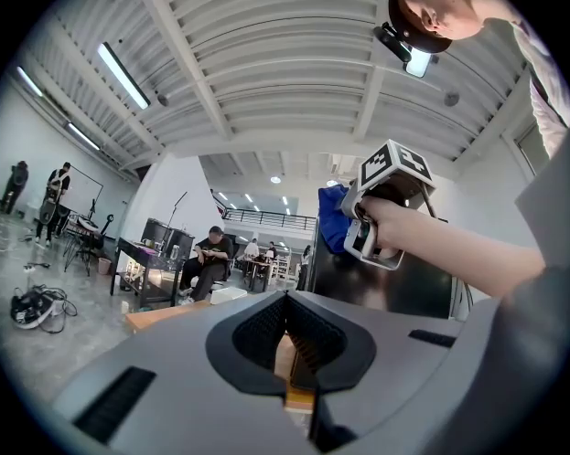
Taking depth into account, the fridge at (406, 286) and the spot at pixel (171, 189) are 3.80m apart.
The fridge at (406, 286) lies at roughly 0.25m from the camera.
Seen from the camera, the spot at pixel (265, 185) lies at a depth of 5.79m.
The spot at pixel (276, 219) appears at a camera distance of 5.68m.
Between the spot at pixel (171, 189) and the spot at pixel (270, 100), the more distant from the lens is the spot at pixel (171, 189).
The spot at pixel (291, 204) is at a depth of 5.81m.
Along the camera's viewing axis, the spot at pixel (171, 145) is 2.12m out.
